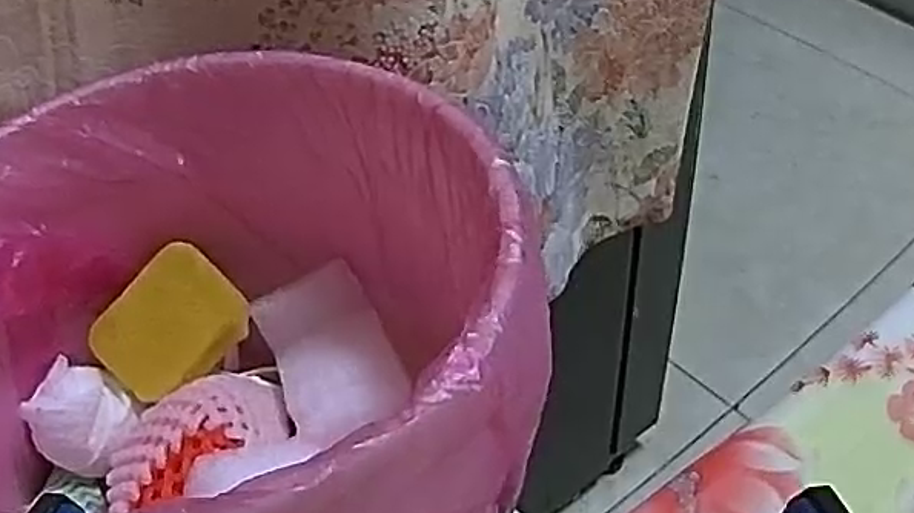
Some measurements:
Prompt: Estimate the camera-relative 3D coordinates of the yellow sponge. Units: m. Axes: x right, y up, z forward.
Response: [-0.116, -0.028, 0.418]

